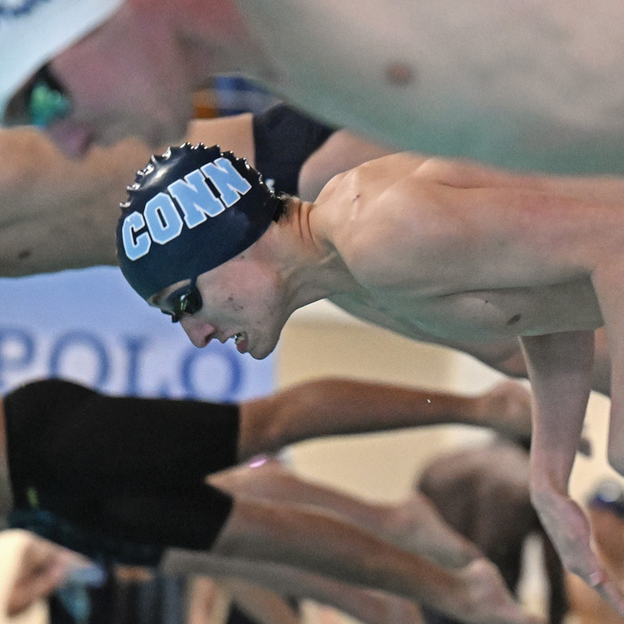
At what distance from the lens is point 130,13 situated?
4.37 meters

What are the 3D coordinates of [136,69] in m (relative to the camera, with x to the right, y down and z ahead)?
(-0.23, -0.31, 4.24)

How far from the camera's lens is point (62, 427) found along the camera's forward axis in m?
8.83

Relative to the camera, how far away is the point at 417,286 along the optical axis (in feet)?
18.9

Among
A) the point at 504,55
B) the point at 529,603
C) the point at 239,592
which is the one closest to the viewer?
the point at 504,55

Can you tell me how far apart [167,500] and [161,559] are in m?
0.71

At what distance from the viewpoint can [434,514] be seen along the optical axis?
916 centimetres

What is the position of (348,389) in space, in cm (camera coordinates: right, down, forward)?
(10, 21, 867)

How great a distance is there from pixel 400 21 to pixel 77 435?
5.02 m

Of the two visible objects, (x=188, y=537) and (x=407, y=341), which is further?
(x=407, y=341)

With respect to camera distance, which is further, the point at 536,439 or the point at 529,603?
the point at 529,603

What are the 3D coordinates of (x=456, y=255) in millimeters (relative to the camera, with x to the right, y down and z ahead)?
(247, -97, 5591)

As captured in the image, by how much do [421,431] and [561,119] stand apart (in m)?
21.7

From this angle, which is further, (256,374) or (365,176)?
(256,374)

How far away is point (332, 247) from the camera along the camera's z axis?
21.5 ft

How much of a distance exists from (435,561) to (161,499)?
0.87m

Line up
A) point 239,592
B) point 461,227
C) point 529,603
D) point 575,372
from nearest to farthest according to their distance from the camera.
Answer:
point 461,227
point 575,372
point 239,592
point 529,603

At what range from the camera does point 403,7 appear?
3.82 m

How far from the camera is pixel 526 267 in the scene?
5.58m

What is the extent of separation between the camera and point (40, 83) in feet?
14.5

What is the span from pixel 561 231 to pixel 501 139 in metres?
1.49

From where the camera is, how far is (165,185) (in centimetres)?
654

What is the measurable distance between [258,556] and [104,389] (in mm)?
4883
